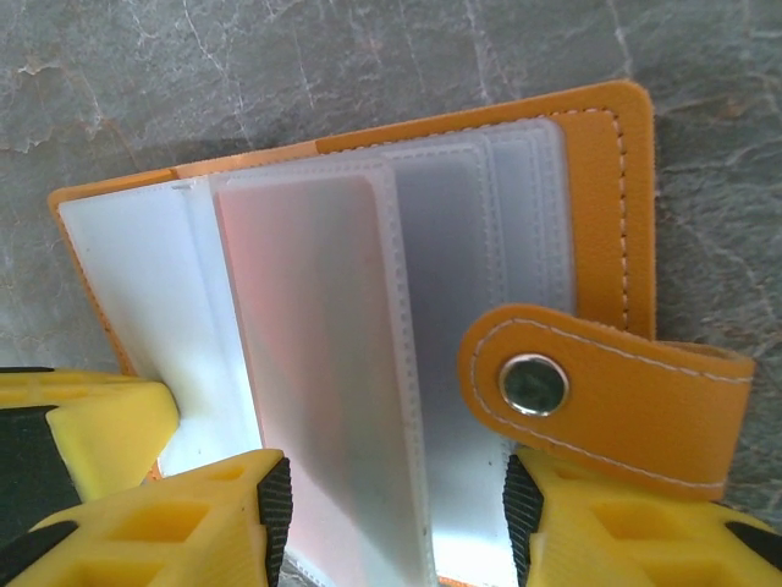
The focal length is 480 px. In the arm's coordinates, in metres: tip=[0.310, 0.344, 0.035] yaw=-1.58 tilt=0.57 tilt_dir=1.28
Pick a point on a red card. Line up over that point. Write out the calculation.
Red card: at (315, 367)
Spot straight below the gripper: (410, 455)
Error right in the picture ≈ -0.024 m
Error up in the picture ≈ 0.013 m
Picture right, in the arm's axes = (cos(yaw), sin(yaw)) = (cos(-1.58), sin(-1.58)) = (-0.009, -1.000)
Picture up, in the arm's axes = (-sin(yaw), cos(yaw)) = (1.000, -0.009)
Move = error right × picture right + error up × picture up = -0.024 × (-0.009, -1.000) + 0.013 × (1.000, -0.009) = (0.013, 0.024) m
Goal = tip + move = (0.310, 0.344) + (0.013, 0.024) = (0.323, 0.368) m
Length of the move = √(0.013² + 0.024²) = 0.027 m
Lined up to begin with (within 0.02 m)? 0.027 ≥ 0.02, so no
